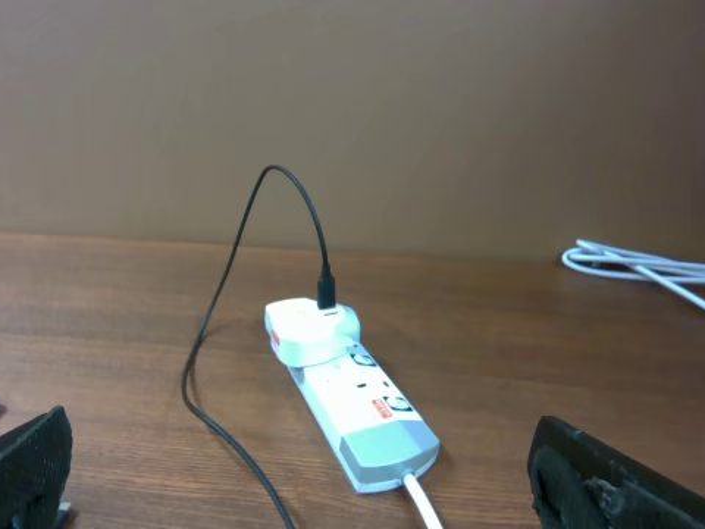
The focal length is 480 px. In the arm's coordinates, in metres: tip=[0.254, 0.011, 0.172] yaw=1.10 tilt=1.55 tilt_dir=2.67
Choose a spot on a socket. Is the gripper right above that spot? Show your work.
Socket: pixel (353, 396)
Where the gripper would land: below the image
Error right in the image ≈ 0.043 m
Error up in the image ≈ 0.199 m
Image right, in the arm's axes = (cos(yaw), sin(yaw)) = (cos(1.10), sin(1.10)) = (0.454, 0.891)
Image up, in the arm's axes = (-sin(yaw), cos(yaw)) = (-0.891, 0.454)
Move = error right × image right + error up × image up = 0.043 × (0.454, 0.891) + 0.199 × (-0.891, 0.454) = (-0.158, 0.129) m
New position = tip + move = (0.254, 0.011) + (-0.158, 0.129) = (0.096, 0.140) m
Length of the move = √((-0.158)² + 0.129²) = 0.204 m
Lined up (within 0.02 m)? 0.204 ≥ 0.02, so no
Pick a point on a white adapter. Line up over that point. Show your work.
White adapter: pixel (312, 329)
Where the gripper would land: below the image
Error right in the image ≈ 0.012 m
Error up in the image ≈ 0.237 m
Image right, in the arm's axes = (cos(yaw), sin(yaw)) = (cos(1.10), sin(1.10)) = (0.454, 0.891)
Image up, in the arm's axes = (-sin(yaw), cos(yaw)) = (-0.891, 0.454)
Move = error right × image right + error up × image up = 0.012 × (0.454, 0.891) + 0.237 × (-0.891, 0.454) = (-0.206, 0.118) m
New position = tip + move = (0.254, 0.011) + (-0.206, 0.118) = (0.048, 0.129) m
Length of the move = √((-0.206)² + 0.118²) = 0.237 m
Lined up to begin with (within 0.02 m)? 0.237 ≥ 0.02, so no
